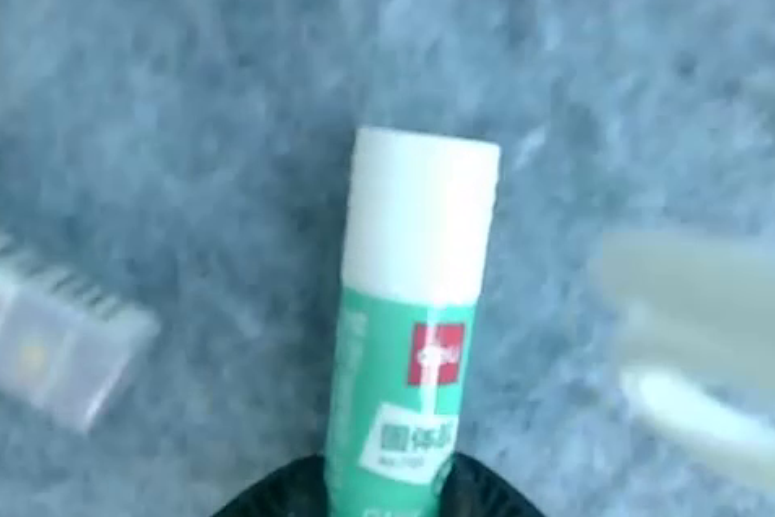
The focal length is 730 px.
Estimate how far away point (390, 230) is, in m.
0.10
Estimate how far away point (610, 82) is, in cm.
10.5
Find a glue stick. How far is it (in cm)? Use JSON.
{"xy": [418, 386], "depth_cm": 10.1}
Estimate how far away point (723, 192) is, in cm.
10.9
